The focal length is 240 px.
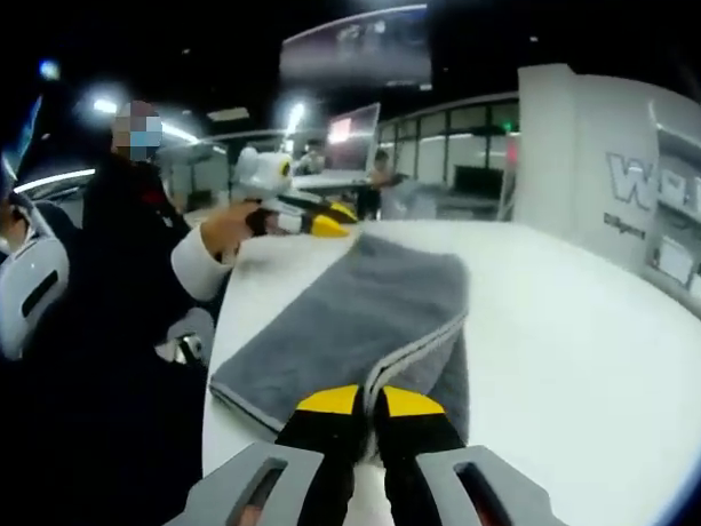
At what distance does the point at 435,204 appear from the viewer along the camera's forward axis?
211.0 cm

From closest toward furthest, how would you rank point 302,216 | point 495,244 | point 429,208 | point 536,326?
point 536,326 < point 302,216 < point 495,244 < point 429,208

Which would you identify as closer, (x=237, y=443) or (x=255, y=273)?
(x=237, y=443)

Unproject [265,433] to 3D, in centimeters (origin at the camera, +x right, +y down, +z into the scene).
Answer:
(-6.1, 11.7, 12.9)

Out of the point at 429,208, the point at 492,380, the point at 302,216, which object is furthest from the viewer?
the point at 429,208

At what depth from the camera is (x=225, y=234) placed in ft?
1.17

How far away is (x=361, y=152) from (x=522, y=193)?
2.62 meters

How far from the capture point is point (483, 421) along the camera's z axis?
133 millimetres

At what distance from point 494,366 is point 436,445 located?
175 mm

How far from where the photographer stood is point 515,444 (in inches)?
4.19

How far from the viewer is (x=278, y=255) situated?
457mm

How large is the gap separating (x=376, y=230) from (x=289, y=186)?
1.102 feet

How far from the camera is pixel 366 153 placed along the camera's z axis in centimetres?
65.6

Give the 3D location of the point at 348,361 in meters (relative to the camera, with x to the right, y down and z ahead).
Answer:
(-0.002, 0.076, 0.177)

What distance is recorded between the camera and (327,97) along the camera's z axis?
2.236 feet

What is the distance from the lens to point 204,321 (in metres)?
0.42

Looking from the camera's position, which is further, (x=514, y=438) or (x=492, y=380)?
(x=492, y=380)

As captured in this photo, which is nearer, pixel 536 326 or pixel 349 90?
pixel 536 326

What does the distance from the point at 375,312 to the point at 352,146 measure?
638 mm

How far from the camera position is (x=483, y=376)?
177mm

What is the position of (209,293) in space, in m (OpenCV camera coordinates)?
(-0.264, 0.053, 0.396)

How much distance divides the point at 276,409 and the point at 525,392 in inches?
8.12

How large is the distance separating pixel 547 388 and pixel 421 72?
0.74 metres
